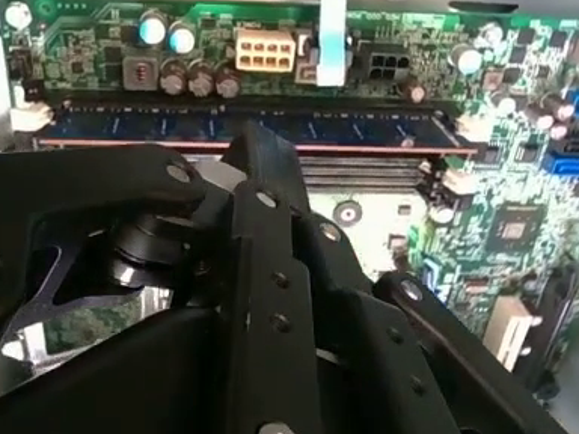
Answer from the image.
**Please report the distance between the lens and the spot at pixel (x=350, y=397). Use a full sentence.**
The distance from the camera to the spot at pixel (x=350, y=397) is 8.6 centimeters.

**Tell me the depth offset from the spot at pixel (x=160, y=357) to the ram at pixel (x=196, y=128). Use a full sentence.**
Relative to the spot at pixel (x=160, y=357), the ram at pixel (x=196, y=128) is further back by 10.4 centimeters.

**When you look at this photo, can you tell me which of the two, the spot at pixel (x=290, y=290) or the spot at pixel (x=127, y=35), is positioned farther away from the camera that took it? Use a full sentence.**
Between the spot at pixel (x=290, y=290) and the spot at pixel (x=127, y=35), the greater distance from the camera belongs to the spot at pixel (x=127, y=35).

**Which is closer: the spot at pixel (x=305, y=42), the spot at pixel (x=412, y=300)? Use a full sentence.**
Depth-wise, of the spot at pixel (x=305, y=42) and the spot at pixel (x=412, y=300), the nearer is the spot at pixel (x=412, y=300).

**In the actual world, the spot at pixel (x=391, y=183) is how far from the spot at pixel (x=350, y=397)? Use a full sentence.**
The spot at pixel (x=350, y=397) lies at a distance from the spot at pixel (x=391, y=183) of about 14.9 centimeters.

